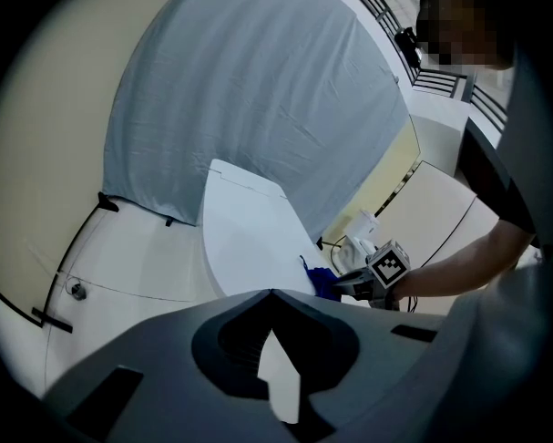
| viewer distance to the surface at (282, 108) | 23.9 in |
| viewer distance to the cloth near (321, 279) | 13.3 in |
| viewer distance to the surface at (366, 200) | 62.0 in |
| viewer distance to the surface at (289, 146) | 30.0 in |
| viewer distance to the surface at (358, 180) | 47.1 in |
